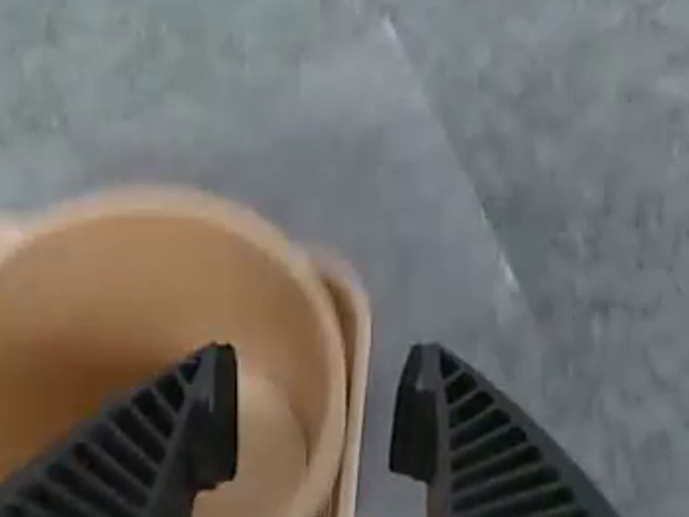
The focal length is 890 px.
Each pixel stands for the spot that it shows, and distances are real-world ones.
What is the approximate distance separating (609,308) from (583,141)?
0.240ft

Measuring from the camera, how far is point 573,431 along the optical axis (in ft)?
1.115

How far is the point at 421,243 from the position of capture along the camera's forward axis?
36.5 centimetres

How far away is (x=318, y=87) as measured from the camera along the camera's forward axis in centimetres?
39.3

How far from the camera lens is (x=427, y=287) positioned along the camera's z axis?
1.176 ft

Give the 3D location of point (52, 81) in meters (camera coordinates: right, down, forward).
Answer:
(-0.132, -0.080, 0.396)

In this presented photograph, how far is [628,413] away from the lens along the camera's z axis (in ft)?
1.121

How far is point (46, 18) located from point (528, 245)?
0.792 ft

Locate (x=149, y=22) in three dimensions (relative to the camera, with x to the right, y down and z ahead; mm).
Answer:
(-90, -109, 407)

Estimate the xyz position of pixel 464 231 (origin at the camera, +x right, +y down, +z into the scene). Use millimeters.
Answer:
(49, -11, 367)

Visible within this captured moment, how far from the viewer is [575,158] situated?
379 mm

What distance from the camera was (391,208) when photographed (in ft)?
1.217

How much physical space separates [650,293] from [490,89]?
0.107 meters

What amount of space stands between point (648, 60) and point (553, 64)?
4.0 cm

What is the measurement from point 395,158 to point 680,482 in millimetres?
162

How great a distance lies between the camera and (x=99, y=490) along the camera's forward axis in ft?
0.320

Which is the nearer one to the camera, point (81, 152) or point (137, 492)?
point (137, 492)

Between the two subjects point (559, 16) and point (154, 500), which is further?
point (559, 16)

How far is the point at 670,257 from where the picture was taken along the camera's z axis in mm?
363

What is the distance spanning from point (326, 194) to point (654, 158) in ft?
0.443

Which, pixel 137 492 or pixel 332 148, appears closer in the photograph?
pixel 137 492
